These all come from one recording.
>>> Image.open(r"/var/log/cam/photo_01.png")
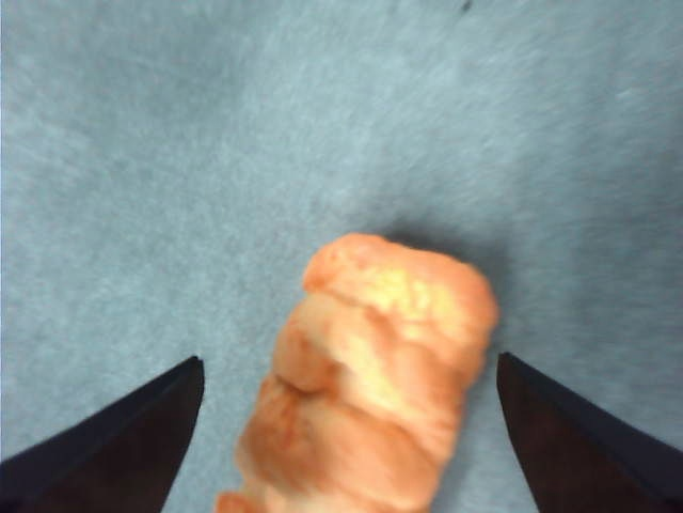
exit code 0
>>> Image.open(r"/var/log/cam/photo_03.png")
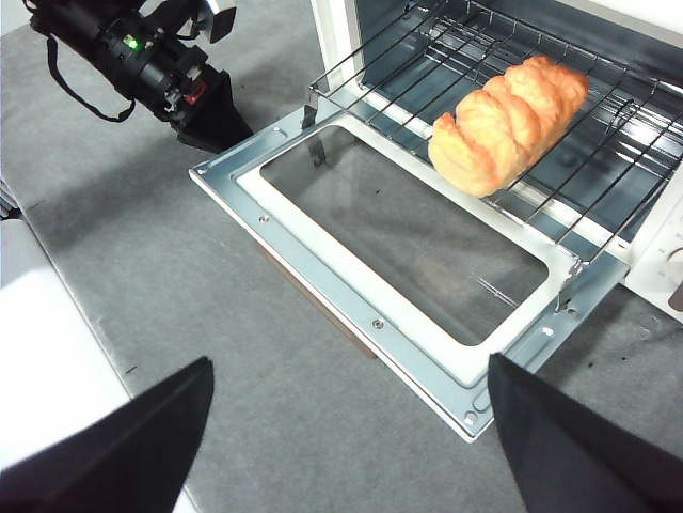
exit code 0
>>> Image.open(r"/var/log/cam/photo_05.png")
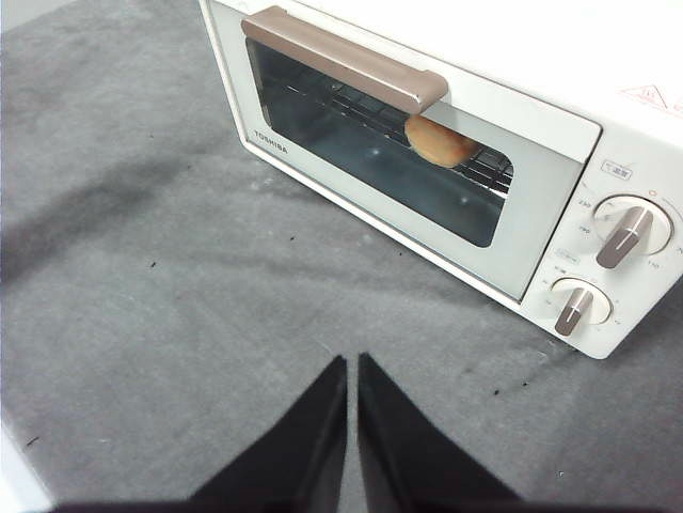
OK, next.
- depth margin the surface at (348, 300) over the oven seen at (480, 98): 14.5 cm
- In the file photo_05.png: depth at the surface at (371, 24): 26.8 cm
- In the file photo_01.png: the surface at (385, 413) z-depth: 11.9 cm
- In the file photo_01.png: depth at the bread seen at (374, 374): 11.9 cm
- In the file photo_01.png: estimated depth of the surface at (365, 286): 12.8 cm
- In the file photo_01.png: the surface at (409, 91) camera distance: 17.4 cm
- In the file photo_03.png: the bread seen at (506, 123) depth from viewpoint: 28.9 cm
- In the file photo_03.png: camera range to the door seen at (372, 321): 30.2 cm
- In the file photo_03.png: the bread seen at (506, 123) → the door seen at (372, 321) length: 14.5 cm
